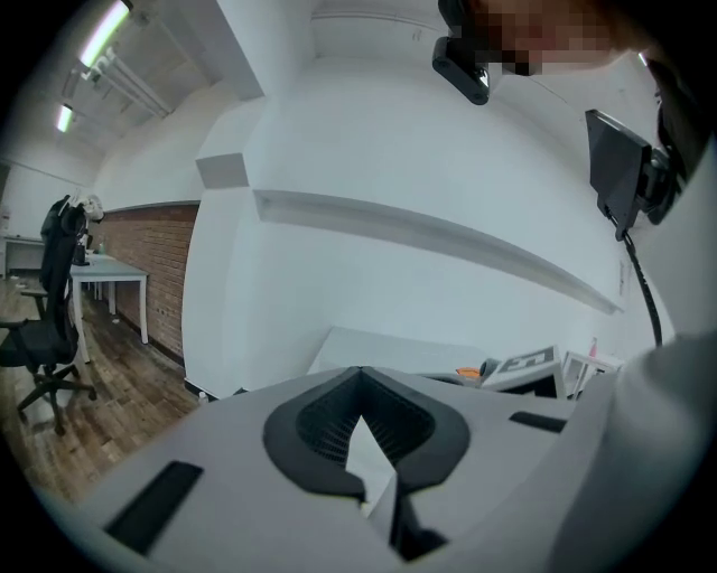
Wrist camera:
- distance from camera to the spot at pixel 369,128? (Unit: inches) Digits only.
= 34.3
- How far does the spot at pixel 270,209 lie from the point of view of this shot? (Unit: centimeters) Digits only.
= 105.4
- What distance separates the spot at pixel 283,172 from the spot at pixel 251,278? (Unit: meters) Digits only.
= 0.730
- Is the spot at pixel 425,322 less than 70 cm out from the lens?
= no
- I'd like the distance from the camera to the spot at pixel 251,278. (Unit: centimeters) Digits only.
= 106.5
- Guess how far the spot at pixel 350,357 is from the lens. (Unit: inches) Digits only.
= 28.1
